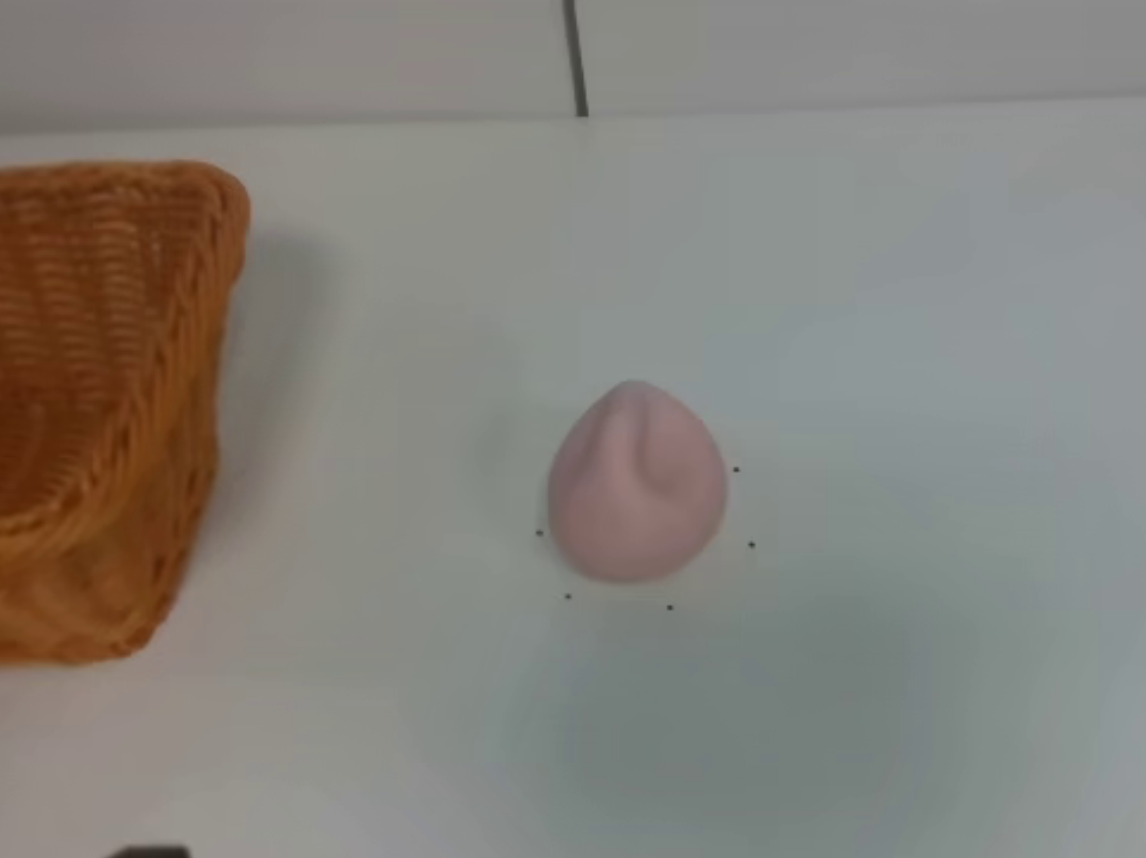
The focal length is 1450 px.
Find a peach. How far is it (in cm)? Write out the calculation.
Pixel: (634, 482)
Edges: (565, 560), (703, 422)
Size in pixels = √((703 − 565)² + (560 − 422)²) = 195 px
Actual size ≈ 6.7 cm
Depth = focal length × actual size / size in pixels = 1450 × 6.7 / 195 = 49.8 cm
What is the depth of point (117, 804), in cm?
44.1
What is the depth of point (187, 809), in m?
0.439
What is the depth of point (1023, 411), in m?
0.549
